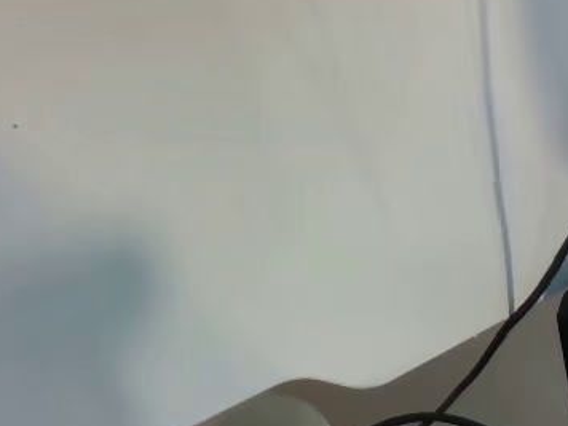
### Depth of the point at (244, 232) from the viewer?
305 millimetres.

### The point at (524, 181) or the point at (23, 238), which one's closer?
The point at (23, 238).

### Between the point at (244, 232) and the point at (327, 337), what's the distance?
58 millimetres.

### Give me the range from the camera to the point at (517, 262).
394 millimetres.

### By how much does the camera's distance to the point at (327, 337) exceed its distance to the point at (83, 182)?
60 millimetres.

